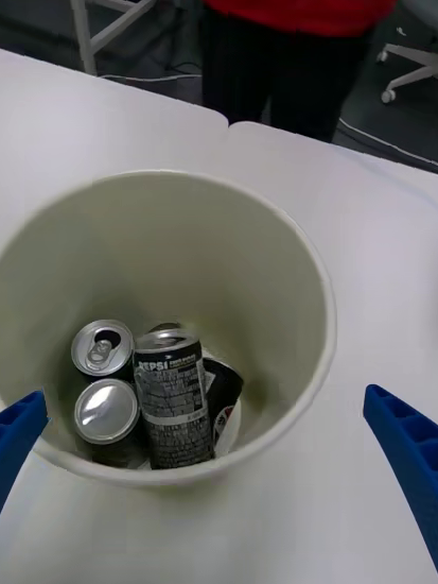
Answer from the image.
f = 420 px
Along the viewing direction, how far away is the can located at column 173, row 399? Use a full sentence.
In camera coordinates, the can located at column 173, row 399 has a depth of 28.6 cm.
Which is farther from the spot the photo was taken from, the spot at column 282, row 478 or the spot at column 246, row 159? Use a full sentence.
Of the spot at column 282, row 478 and the spot at column 246, row 159, the camera is farther from the spot at column 246, row 159.
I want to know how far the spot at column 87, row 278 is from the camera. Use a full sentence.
The distance from the camera to the spot at column 87, row 278 is 34.2 cm.
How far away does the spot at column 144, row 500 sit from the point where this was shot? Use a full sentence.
The camera's distance to the spot at column 144, row 500 comes out to 38.5 cm.
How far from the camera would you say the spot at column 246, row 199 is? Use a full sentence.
The z-distance from the camera to the spot at column 246, row 199 is 29.1 cm.
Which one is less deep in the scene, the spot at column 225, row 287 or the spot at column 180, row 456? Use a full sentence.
Checking the spot at column 225, row 287 against the spot at column 180, row 456, the one with less depth is the spot at column 180, row 456.
